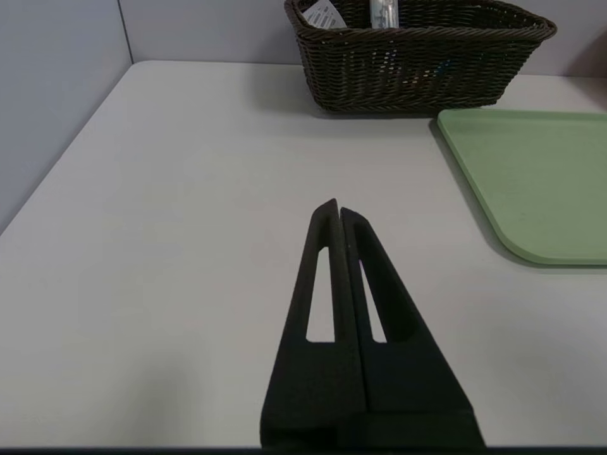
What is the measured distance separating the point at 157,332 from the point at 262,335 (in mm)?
72

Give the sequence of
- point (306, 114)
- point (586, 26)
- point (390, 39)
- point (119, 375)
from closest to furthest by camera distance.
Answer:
point (119, 375) → point (390, 39) → point (306, 114) → point (586, 26)

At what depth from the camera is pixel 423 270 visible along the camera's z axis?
0.33 metres

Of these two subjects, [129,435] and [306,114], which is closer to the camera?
[129,435]

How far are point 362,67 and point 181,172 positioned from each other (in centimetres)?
23.0

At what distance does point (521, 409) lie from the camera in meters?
0.25

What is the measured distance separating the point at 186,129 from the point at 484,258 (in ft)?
1.16

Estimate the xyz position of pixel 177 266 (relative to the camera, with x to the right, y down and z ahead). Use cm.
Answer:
(-10.0, 3.1, 32.4)

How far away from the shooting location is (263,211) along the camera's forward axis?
37.8 centimetres

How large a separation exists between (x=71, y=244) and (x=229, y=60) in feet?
1.37

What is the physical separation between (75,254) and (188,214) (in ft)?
0.32

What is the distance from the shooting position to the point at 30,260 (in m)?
0.32

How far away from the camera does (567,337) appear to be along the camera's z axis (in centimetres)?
28.5

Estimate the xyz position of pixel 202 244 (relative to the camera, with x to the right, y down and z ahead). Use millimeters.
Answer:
(-85, 14, 344)

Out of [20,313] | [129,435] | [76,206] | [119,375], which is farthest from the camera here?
[76,206]

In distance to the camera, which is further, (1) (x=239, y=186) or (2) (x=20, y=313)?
(1) (x=239, y=186)

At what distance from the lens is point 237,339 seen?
10.91 inches

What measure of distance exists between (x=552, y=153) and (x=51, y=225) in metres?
0.53

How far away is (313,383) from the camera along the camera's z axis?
0.191ft

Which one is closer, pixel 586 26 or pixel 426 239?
pixel 426 239

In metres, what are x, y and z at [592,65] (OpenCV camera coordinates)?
(0.466, -0.262, 0.652)

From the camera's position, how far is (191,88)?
57.2 centimetres

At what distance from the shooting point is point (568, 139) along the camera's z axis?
0.50 m
